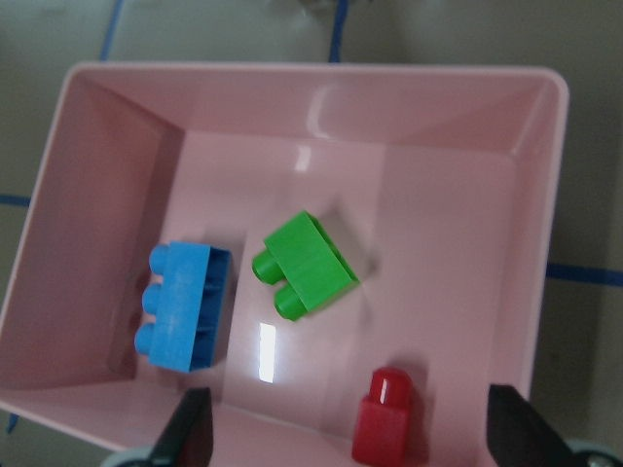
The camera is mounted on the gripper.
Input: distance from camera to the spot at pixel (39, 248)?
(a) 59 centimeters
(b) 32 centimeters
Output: (b) 32 centimeters
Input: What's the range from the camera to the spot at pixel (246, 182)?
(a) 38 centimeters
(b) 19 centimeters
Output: (a) 38 centimeters
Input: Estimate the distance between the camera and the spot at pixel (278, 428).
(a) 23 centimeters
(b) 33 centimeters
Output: (b) 33 centimeters
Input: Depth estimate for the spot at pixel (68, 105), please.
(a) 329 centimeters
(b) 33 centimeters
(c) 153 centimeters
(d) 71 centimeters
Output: (b) 33 centimeters
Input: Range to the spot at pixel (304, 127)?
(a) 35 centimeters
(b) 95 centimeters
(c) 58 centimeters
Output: (a) 35 centimeters
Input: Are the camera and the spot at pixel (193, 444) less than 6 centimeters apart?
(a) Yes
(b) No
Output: (b) No
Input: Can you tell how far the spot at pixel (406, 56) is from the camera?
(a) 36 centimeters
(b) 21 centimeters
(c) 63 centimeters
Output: (a) 36 centimeters
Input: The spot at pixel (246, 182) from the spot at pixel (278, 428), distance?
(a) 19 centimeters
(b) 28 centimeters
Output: (a) 19 centimeters
